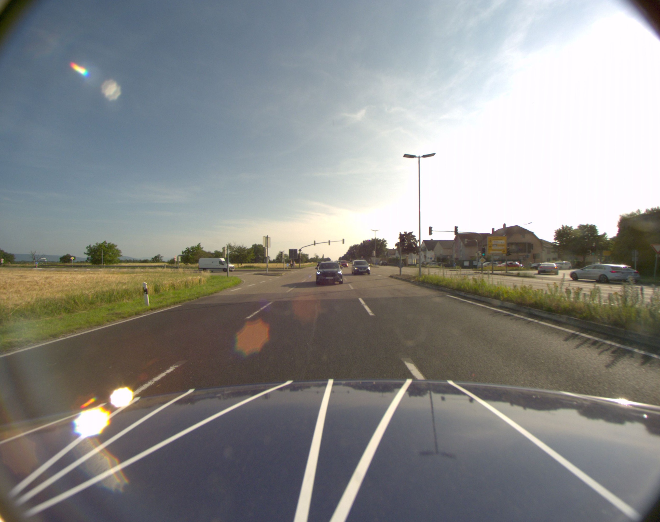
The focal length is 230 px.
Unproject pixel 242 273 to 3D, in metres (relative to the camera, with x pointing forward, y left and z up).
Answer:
(37.36, 14.31, -1.54)

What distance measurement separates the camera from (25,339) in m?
5.43

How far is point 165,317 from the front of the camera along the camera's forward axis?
783 centimetres

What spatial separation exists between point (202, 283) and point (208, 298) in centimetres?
750

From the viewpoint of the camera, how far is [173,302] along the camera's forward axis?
1025 cm

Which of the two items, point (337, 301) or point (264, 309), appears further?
point (337, 301)

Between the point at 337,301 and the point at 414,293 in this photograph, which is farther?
the point at 414,293

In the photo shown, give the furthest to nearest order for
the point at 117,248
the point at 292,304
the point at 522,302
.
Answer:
the point at 117,248
the point at 292,304
the point at 522,302

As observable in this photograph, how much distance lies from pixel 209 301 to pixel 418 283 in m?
11.8

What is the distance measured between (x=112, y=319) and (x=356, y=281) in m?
14.7

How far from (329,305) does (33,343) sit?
24.6ft

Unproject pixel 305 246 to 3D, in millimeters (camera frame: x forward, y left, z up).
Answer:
(54506, 6036, 3963)

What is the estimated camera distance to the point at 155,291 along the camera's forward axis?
45.2ft

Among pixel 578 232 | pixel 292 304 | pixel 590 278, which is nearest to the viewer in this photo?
pixel 292 304

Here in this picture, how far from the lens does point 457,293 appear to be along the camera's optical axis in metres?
9.93

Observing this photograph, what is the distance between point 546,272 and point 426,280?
2549 centimetres

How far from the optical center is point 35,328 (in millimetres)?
6850

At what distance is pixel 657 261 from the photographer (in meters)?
21.9

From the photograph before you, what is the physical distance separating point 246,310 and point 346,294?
498 centimetres

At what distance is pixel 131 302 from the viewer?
11.3m

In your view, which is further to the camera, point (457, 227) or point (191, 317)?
point (457, 227)

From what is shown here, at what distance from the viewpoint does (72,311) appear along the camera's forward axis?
346 inches

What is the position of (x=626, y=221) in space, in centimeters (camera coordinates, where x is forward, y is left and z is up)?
(2528, -3222, 458)
